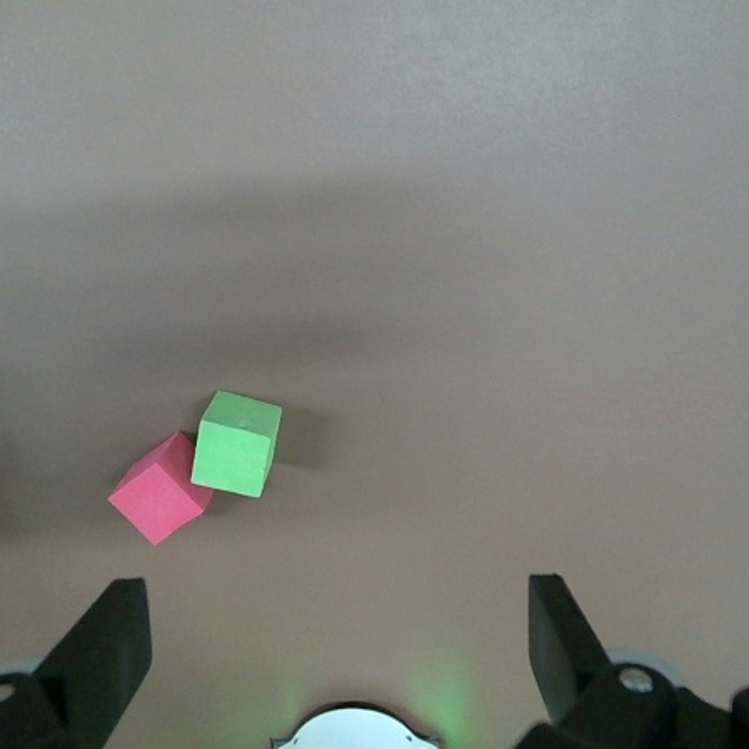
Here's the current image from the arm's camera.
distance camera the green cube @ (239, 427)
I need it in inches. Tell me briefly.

Close to 20.7 inches.

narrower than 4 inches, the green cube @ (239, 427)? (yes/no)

yes

